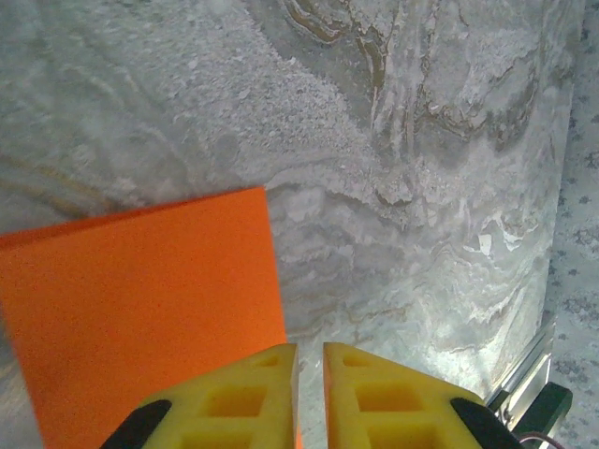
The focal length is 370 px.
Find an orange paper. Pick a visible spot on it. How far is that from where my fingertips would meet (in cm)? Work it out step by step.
Where the fingertips would meet: at (309, 363), depth ~ 9.3 cm
Orange paper: at (127, 304), depth ~ 12.0 cm
Ahead = object depth - fingertip depth = 12.0 - 9.3 = 2.7 cm
Right of the fingertips ~ -5.9 cm
Down from the fingertips ~ -0.9 cm
Straight-line distance = sqrt(ahead**2 + right**2 + down**2) = sqrt(2.7**2 + (-5.9)**2 + (-0.9)**2) = 6.6 cm
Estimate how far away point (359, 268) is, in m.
0.217
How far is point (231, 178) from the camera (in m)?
0.149
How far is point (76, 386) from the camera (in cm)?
11.4
